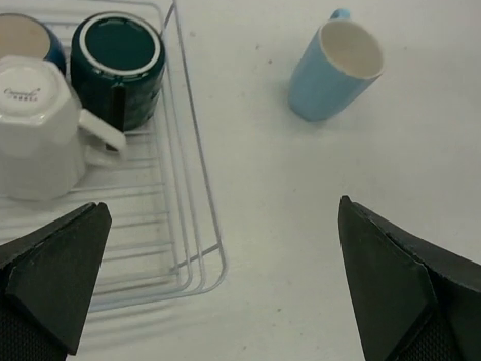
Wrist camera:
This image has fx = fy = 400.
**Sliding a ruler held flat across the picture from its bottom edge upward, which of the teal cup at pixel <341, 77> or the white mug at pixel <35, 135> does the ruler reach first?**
the white mug

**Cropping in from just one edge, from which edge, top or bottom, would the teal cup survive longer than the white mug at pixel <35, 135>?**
bottom

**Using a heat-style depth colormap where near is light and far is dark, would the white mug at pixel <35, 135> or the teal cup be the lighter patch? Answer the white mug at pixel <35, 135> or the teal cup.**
the white mug

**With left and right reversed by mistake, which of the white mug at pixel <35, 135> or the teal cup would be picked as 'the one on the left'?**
the teal cup

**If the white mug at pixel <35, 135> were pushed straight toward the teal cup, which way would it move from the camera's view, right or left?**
right

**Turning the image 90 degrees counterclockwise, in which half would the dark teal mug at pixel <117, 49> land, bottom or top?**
bottom

